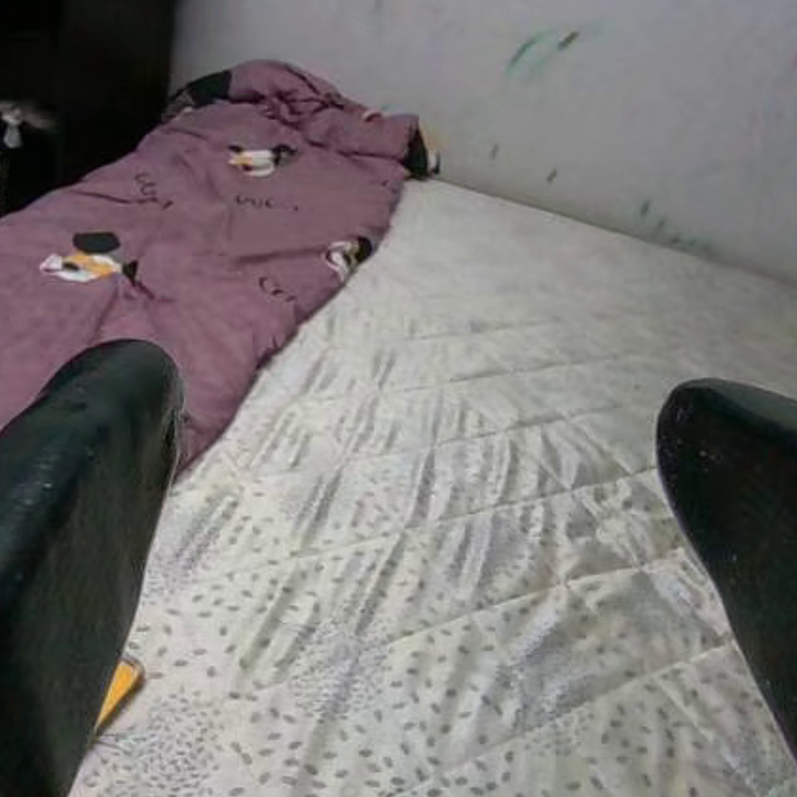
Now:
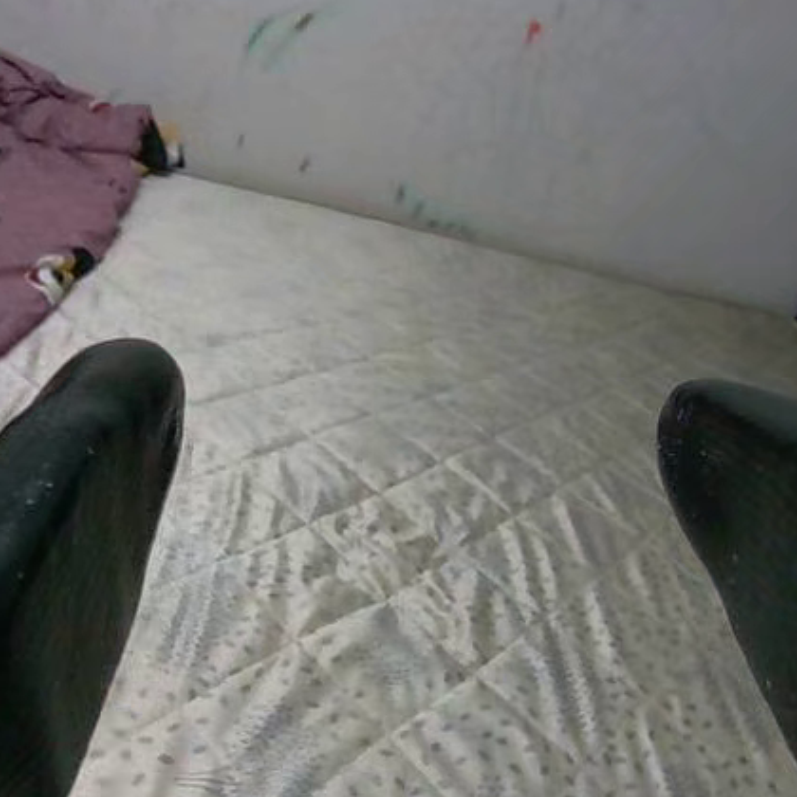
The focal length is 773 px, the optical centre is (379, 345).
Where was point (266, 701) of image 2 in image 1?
[542, 624]
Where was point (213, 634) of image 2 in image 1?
[494, 564]
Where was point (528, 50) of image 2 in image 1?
[795, 69]
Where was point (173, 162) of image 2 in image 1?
[431, 168]
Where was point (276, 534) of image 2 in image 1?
[541, 494]
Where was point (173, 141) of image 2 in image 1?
[433, 149]
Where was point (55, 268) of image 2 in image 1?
[345, 252]
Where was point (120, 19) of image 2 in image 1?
[399, 40]
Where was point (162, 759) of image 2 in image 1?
[460, 649]
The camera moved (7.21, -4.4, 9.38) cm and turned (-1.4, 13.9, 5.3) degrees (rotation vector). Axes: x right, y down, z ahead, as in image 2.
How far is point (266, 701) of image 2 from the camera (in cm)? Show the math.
In image 1: (542, 624)
Lens distortion: small
Corrected for the turn = (542, 624) rotated by (1.4, -13.9, -5.3) degrees = (375, 589)
Parallax in y = 589 − 701 = -112 px
Pixels from centre = 589 − 345 = 244 px
Depth = (focal length × move down − pixels from centre × move ahead) ÷ parallax = (773 × (-4.4) − 244 × 9.38) ÷ (-112) = (-3401.2 − 2288.72) ÷ (-112) = -5689.92 ÷ (-112) = 50.8 cm
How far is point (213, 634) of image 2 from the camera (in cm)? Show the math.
In image 1: (494, 564)
Lens distortion: small
Corrected for the turn = (494, 564) rotated by (1.4, -13.9, -5.3) degrees = (324, 539)
Parallax in x = 324 − 213 = 111 px
Pixels from centre = 324 − 379 = -55 px
Depth = (focal length × move right − pixels from centre × move ahead) ÷ parallax = (773 × 7.21 − (-55) × 9.38) ÷ 111 = (5573.33 − (-515.9)) ÷ 111 = 6089.23 ÷ 111 = 54.9 cm
